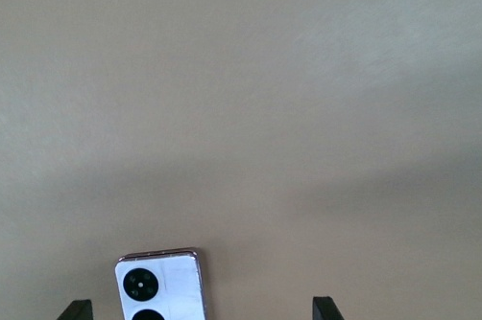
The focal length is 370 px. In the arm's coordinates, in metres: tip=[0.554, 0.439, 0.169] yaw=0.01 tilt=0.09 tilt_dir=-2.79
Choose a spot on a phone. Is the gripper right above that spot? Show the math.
Phone: at (158, 282)
Where the gripper would land: (229, 208)
Gap right in the image ~ -0.062 m
Gap up in the image ~ -0.062 m
Image right, in the arm's axes = (cos(yaw), sin(yaw)) = (cos(0.01), sin(0.01)) = (1.000, 0.010)
Image up, in the arm's axes = (-sin(yaw), cos(yaw)) = (-0.010, 1.000)
Move = gap right * image right + gap up * image up = -0.062 * (1.000, 0.010) + (-0.062) * (-0.010, 1.000) = (-0.061, -0.063) m
Goal = tip + move = (0.554, 0.439) + (-0.061, -0.063) = (0.493, 0.376) m
Distance to move = sqrt((-0.061)**2 + (-0.063)**2) = 0.088 m
Lined up (within 0.02 m)? 0.088 >= 0.02, so no
